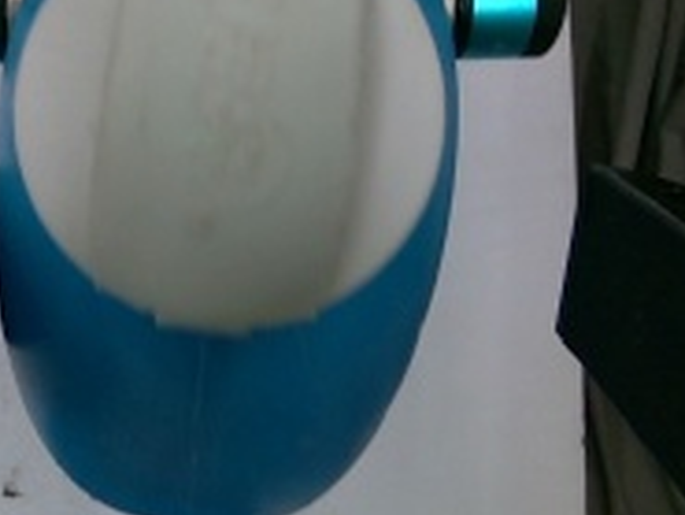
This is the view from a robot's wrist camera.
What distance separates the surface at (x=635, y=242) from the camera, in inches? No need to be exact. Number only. 4
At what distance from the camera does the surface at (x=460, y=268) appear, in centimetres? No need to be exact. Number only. 38
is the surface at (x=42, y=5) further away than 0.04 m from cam yes
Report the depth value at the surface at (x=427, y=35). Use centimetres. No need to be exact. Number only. 10
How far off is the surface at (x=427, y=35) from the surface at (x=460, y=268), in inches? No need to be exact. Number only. 11
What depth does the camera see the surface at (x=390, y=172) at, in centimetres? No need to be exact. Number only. 10
